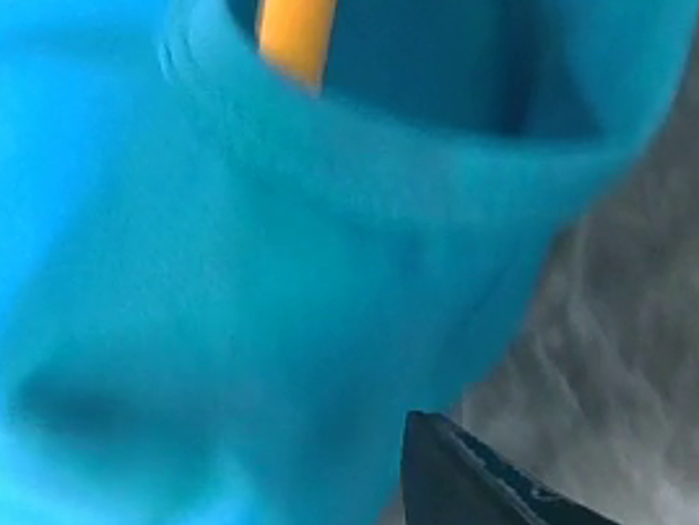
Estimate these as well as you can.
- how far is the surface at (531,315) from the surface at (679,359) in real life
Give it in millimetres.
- ~35 millimetres.
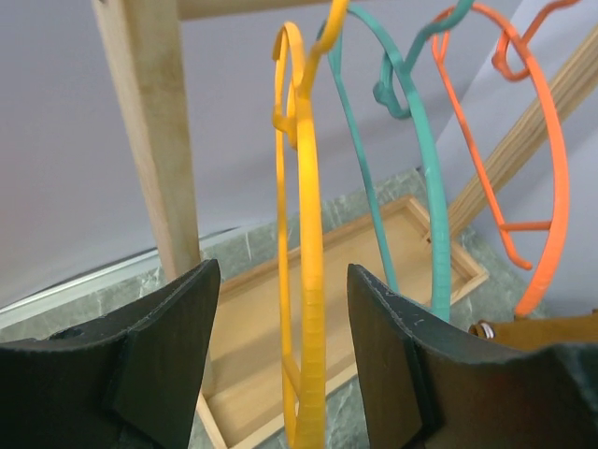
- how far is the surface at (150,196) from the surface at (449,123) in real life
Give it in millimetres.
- ~815 millimetres.
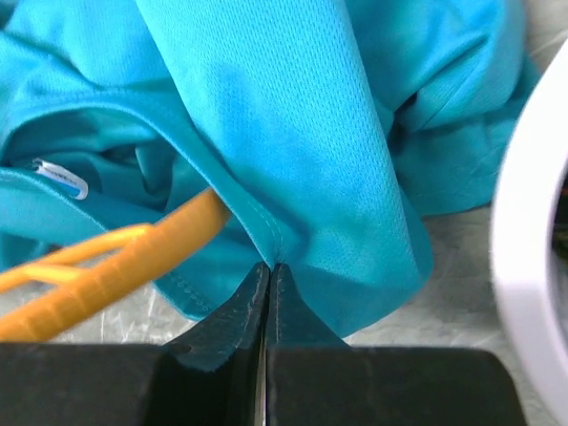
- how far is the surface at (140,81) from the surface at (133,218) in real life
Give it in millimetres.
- ~62 millimetres.
